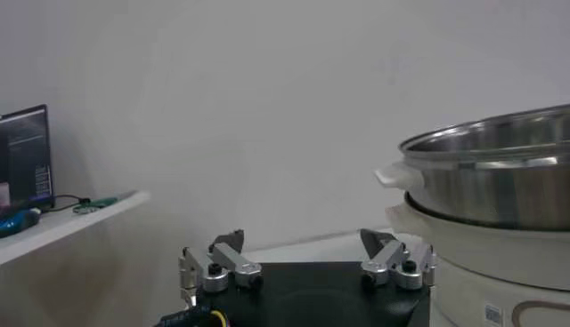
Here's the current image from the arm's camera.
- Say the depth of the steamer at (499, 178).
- approx. 25.5 cm
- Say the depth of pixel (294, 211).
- approx. 71.4 cm
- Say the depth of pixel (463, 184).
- approx. 28.3 cm
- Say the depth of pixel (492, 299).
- approx. 29.0 cm
